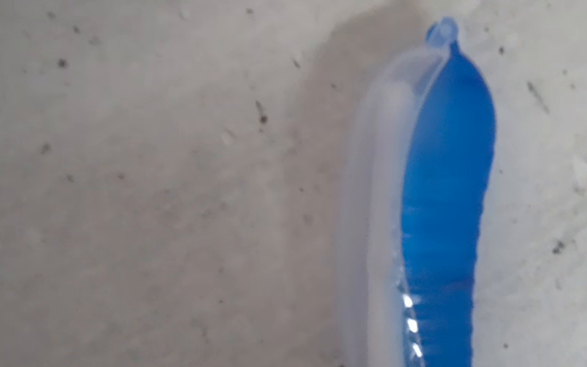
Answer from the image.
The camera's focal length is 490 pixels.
Prompt: Compute the depth of the spot at (394, 48) in camera coordinates.
1: 4 inches
2: 2 inches
3: 6 inches
Response: 1

Prompt: Range to the spot at (20, 257)?
1: 10 inches
2: 4 inches
3: 6 inches
Response: 2

Prompt: From where this photo was taken, how far away is the spot at (220, 320)?
1: 9 inches
2: 13 inches
3: 6 inches
4: 4 inches
Response: 4

